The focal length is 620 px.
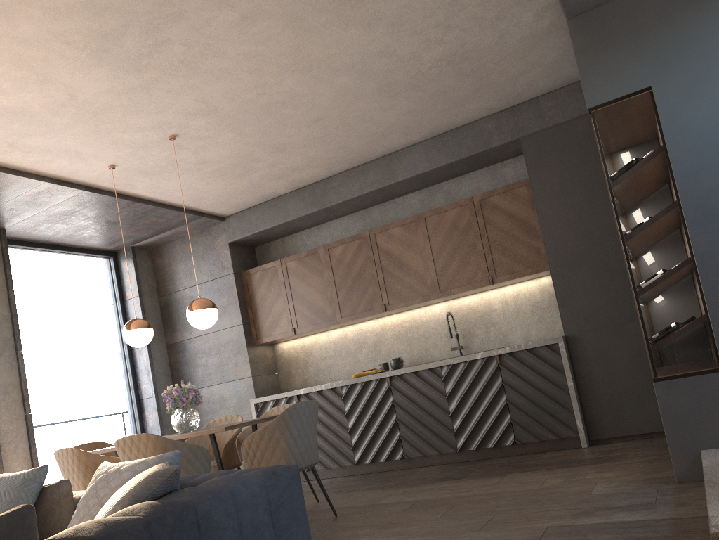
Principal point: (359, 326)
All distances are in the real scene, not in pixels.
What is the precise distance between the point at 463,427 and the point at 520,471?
1.06 metres

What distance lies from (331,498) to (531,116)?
374 cm

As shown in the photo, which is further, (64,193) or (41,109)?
(64,193)

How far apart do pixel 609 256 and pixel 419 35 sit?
2402 millimetres

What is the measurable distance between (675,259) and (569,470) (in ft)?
5.54

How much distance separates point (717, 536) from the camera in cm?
204

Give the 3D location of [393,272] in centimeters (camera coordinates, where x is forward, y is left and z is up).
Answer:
(628, -34, 55)

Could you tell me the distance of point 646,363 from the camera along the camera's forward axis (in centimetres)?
504

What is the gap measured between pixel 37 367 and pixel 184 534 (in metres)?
4.97

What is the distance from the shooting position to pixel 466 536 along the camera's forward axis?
3184 mm

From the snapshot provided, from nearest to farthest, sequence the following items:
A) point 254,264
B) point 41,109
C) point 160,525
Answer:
point 160,525, point 41,109, point 254,264

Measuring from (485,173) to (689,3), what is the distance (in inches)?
112

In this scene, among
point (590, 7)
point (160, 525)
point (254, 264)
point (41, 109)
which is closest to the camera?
point (160, 525)

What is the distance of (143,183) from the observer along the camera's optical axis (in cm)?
567

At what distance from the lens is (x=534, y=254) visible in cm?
562

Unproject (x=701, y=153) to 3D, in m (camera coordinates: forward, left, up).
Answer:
(3.37, -1.86, 0.94)

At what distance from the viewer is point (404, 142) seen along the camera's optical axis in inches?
233

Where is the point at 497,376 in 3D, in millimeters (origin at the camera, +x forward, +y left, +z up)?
(5562, -1238, -444)

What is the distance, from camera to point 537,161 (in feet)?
17.9

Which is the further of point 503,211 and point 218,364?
point 218,364

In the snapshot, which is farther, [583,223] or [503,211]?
[503,211]

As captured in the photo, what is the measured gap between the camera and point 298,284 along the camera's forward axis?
6.81 metres

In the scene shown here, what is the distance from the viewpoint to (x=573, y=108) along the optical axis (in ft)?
17.5
